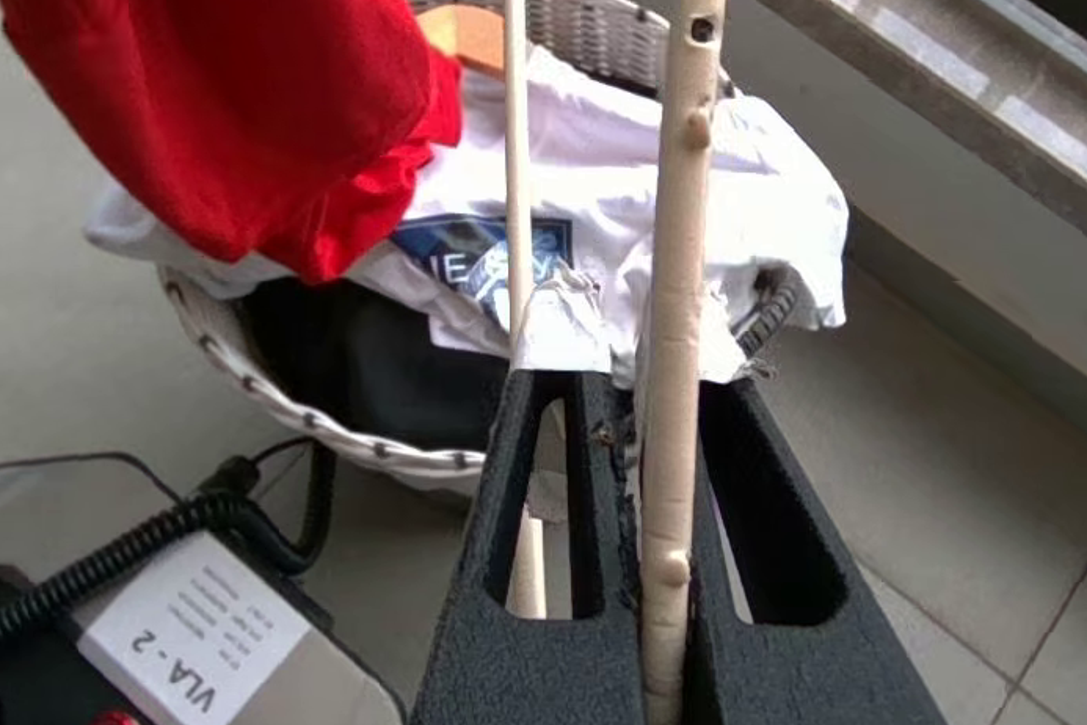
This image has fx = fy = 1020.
Quick one: the white label narrower than 6 centimetres?
nope
Does the white label have to shift right or left so it's in the horizontal middle of the photo?
right
